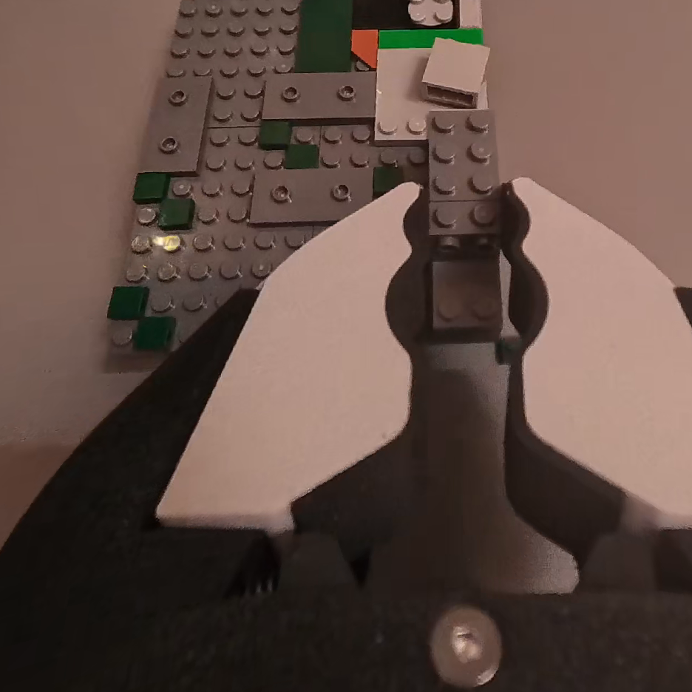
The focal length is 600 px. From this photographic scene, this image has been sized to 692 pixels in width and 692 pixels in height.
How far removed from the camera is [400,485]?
0.077 metres

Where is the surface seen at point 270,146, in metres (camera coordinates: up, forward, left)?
(0.057, 0.167, 0.019)

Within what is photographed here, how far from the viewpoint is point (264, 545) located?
0.070 m

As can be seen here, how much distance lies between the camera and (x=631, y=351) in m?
0.078

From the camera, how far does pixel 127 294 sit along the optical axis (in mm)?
167

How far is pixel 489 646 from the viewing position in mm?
56

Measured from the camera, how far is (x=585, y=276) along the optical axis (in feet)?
0.298

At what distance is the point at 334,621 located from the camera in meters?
0.058

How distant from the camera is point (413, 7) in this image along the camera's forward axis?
0.166 meters

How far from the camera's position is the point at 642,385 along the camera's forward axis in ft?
0.244
